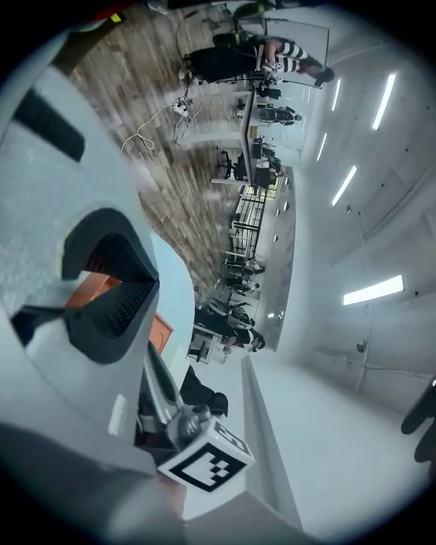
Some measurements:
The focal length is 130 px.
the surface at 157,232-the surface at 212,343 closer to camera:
the surface at 157,232
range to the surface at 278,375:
1.69 m
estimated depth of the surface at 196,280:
2.49 m
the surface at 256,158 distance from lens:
1.31 m
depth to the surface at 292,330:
2.82 m
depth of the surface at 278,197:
4.78 m
